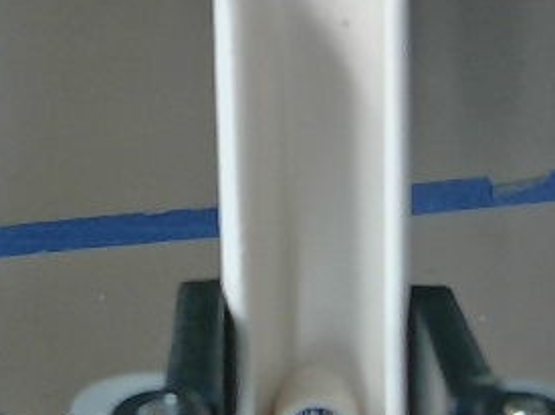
closer to camera (the point at (432,325) vs the point at (156,37)): The point at (432,325).
farther one between the point at (545,113) and the point at (218,371): The point at (545,113).
estimated depth of the point at (17,353): 285 millimetres.
camera-to-point at (35,309) distance: 280 millimetres.
depth reading for the point at (63,222): 269 millimetres.
estimated 3D distance, the point at (35,309) to the point at (432,325): 169 millimetres.
